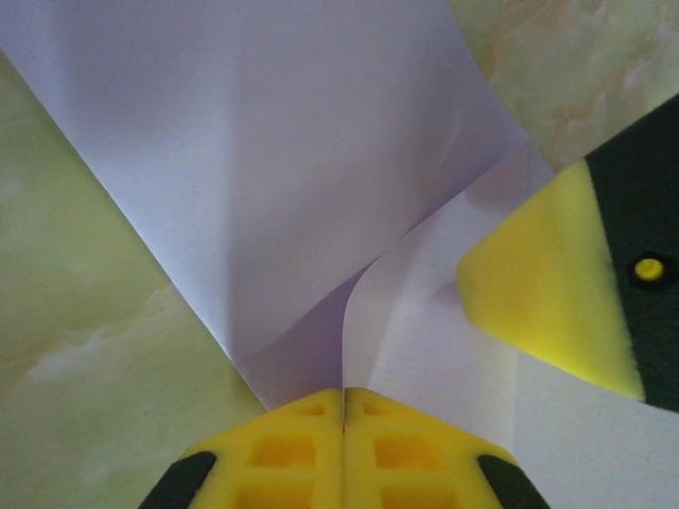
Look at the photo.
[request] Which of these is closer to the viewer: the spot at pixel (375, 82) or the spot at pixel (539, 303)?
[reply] The nearer one is the spot at pixel (539, 303).
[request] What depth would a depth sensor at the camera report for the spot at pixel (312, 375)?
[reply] Maybe 3.7 in.
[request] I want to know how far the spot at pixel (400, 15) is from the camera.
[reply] Looks like 4.3 in.
